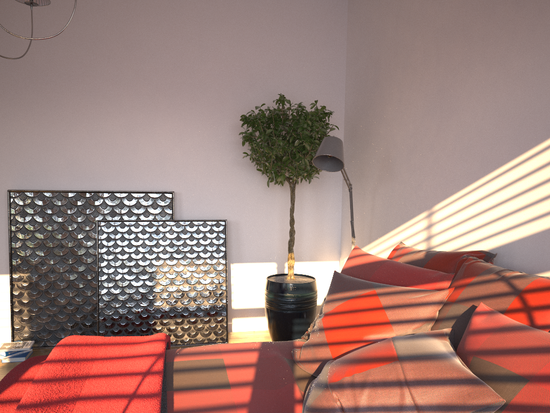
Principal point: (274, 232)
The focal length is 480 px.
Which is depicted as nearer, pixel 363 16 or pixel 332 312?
pixel 332 312

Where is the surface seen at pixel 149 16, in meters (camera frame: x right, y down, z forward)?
(-1.00, -1.72, 3.81)

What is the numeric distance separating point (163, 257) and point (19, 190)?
1.20m

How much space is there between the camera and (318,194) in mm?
4273

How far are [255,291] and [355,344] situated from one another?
7.71 feet

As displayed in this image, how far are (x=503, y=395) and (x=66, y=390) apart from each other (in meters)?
1.39

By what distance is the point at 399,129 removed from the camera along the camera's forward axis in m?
3.24

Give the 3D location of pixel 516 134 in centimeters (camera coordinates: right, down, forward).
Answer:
(109, -44, 215)

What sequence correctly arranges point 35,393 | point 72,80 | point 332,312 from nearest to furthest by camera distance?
point 35,393
point 332,312
point 72,80

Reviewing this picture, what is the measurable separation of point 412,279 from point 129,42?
297cm

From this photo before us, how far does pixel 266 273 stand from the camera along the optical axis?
13.9ft

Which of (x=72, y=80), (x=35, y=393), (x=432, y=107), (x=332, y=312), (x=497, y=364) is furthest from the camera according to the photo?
(x=72, y=80)

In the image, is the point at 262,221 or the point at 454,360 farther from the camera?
the point at 262,221

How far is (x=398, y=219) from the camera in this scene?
327 cm

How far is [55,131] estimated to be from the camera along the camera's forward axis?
375cm

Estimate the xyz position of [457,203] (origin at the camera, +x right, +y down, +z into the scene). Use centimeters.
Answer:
(100, -16, 260)

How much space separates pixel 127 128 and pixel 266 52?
132cm

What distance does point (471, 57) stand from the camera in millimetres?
2465

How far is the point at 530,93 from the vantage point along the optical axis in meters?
2.07

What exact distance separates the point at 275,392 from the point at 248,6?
10.8 feet

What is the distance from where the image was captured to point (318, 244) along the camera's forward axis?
4324 millimetres

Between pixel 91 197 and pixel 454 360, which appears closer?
pixel 454 360

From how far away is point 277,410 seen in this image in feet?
5.65
